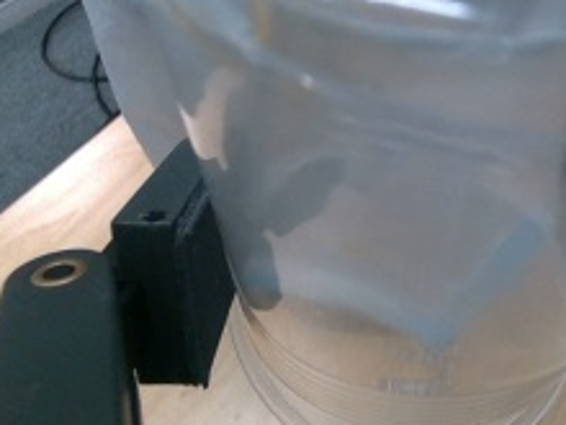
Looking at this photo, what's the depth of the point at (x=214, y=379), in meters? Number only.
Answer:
0.376
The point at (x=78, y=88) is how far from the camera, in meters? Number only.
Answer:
1.456
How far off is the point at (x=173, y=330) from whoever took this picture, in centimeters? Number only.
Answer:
8.3
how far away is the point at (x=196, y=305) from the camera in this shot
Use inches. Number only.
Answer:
3.3
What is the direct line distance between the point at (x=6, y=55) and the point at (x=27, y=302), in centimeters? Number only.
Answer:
167.6
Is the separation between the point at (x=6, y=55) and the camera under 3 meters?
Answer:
yep
